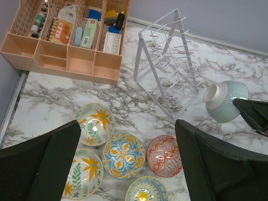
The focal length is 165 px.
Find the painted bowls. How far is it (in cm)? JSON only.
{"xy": [123, 155], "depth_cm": 49.2}
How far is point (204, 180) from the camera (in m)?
0.087
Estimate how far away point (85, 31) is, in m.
0.526
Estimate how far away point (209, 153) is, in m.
0.081
